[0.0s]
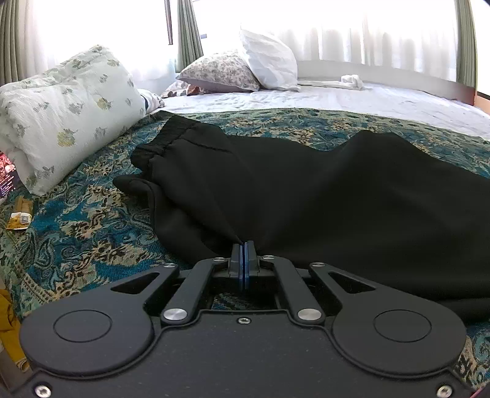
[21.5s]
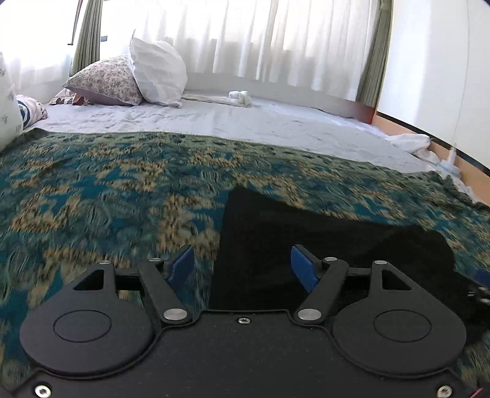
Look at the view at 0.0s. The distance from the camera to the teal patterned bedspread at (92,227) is 0.22 m.
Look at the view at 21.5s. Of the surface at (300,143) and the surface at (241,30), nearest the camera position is the surface at (300,143).
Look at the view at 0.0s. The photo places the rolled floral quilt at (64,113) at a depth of 0.36 m.
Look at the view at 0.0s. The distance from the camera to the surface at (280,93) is 0.89 m.
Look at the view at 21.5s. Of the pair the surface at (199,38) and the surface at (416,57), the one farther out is the surface at (199,38).
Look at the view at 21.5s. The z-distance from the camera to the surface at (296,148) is 0.61 m.
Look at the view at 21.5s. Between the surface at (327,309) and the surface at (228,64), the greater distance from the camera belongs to the surface at (228,64).
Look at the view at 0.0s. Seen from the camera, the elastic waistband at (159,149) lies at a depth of 0.27 m.
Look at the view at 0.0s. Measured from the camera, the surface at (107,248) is 0.19 m away.
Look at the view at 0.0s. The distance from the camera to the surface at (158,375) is 0.04 m.
